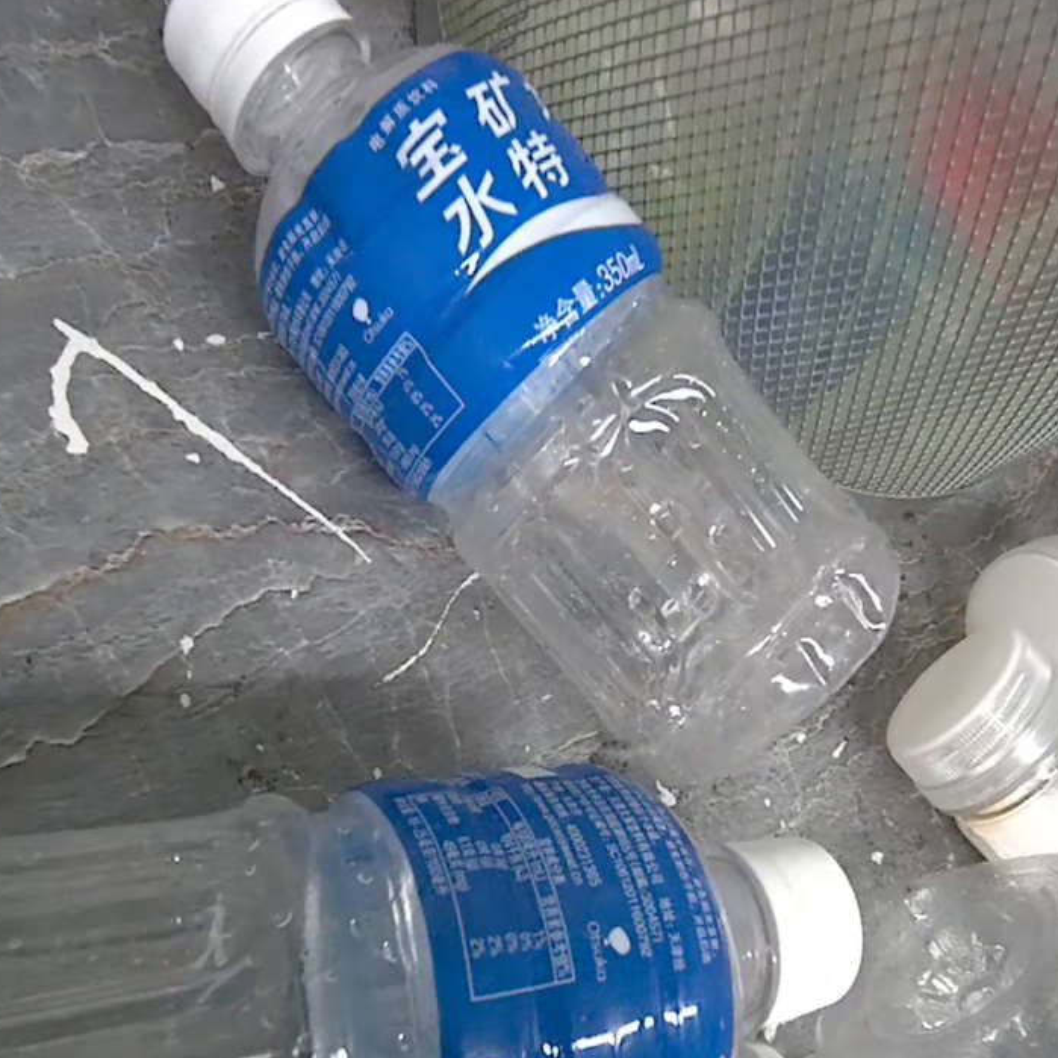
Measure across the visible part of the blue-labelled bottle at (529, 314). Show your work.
Physical size ~ 6.0 cm
Endpoints: (371, 446), (641, 222)
Apparent size = sqrt((641 - 371)**2 + (446 - 222)**2) = 351 px
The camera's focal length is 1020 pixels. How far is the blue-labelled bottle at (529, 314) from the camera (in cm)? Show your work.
Depth = focal length * physical size / apparent size = 1020 * 6.0 / 351 = 17.4 cm
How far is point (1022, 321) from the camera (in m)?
0.19
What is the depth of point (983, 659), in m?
0.23
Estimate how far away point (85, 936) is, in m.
0.12
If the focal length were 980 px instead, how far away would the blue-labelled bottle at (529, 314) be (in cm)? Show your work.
Depth = focal length * physical size / apparent size = 980 * 6.0 / 351 = 16.8 cm
